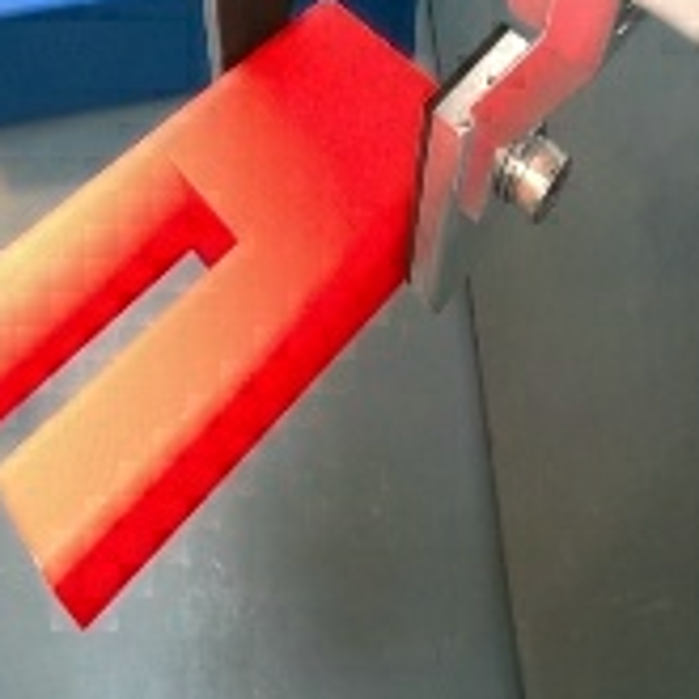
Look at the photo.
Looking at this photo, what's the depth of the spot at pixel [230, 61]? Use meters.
I'd say 0.141 meters.
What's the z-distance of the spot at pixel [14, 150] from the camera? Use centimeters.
31.3 centimeters, roughly.
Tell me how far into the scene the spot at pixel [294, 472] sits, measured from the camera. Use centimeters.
25.0 centimeters.
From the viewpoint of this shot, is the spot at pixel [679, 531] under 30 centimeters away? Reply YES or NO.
YES
